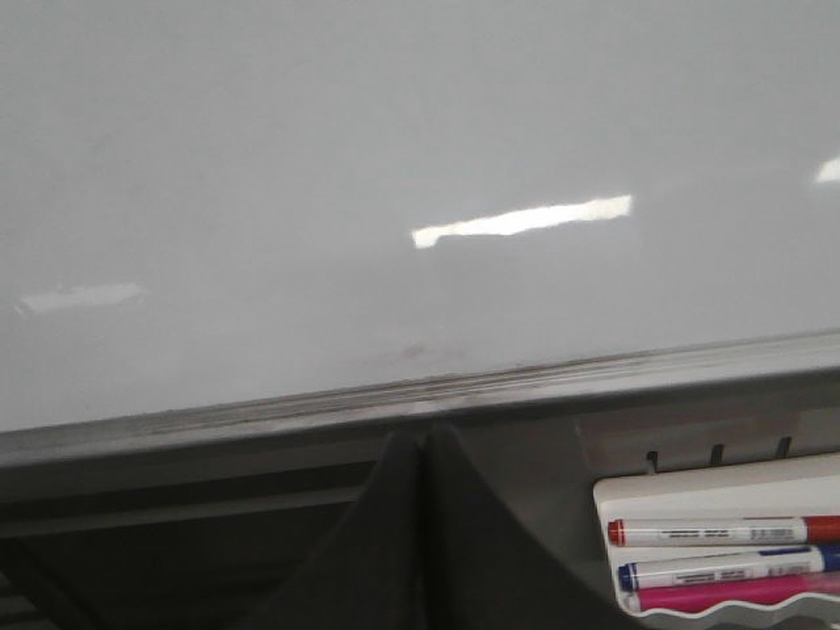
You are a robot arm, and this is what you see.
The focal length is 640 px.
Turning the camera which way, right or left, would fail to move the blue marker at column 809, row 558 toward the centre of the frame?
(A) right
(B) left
(B)
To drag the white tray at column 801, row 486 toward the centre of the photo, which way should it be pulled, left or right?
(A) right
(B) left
(B)
